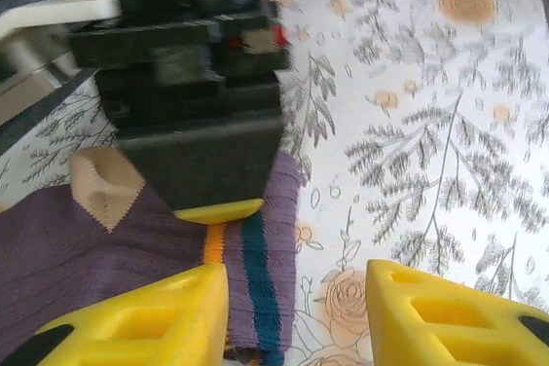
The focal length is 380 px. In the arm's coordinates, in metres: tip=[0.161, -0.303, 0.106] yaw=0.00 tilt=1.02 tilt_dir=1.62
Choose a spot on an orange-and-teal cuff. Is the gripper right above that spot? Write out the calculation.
Orange-and-teal cuff: pixel (254, 287)
Spot straight below the gripper: (312, 325)
Gap right in the picture ≈ -0.021 m
Gap up in the picture ≈ 0.011 m
Picture right, in the arm's axes = (cos(yaw), sin(yaw)) = (cos(0.00), sin(0.00)) = (1.000, 0.000)
Picture up, in the arm's axes = (-sin(yaw), cos(yaw)) = (0.000, 1.000)
Move = gap right × picture right + gap up × picture up = -0.021 × (1.000, 0.000) + 0.011 × (0.000, 1.000) = (-0.021, 0.011) m
Target = tip + move = (0.161, -0.303) + (-0.021, 0.011) = (0.140, -0.292) m
Length of the move = √((-0.021)² + 0.011²) = 0.024 m
Lined up (within 0.02 m)? 0.024 ≥ 0.02, so no
